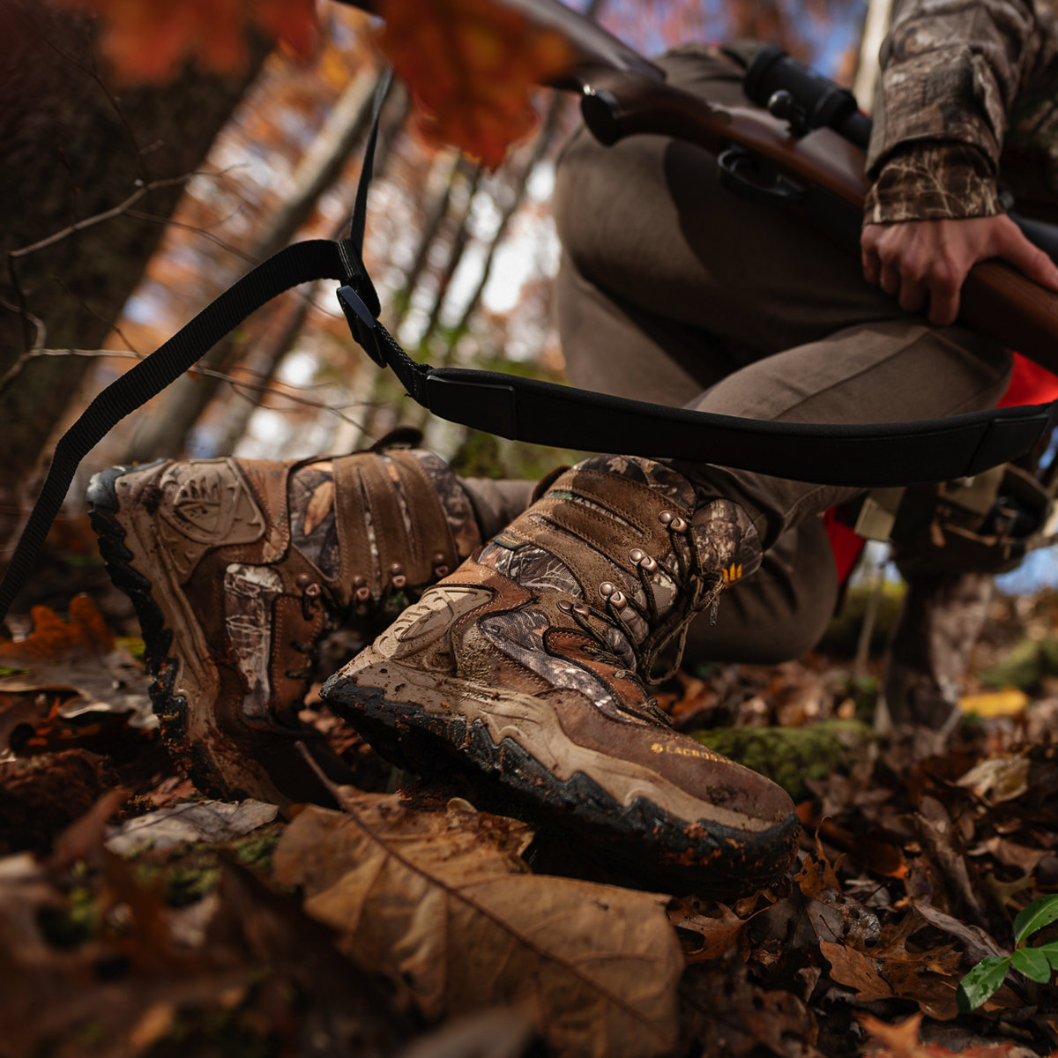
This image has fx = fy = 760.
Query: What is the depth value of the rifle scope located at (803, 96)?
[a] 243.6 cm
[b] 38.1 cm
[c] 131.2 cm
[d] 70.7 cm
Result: [d]
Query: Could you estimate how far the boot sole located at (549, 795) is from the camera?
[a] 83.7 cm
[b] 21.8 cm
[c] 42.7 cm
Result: [c]
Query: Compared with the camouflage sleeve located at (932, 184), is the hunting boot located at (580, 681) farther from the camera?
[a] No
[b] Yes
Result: [a]
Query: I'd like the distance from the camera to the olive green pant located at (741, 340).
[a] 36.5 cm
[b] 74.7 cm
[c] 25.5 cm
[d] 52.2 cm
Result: [b]
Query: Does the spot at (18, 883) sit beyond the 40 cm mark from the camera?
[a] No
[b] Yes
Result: [a]
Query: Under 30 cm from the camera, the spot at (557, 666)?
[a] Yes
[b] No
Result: [b]
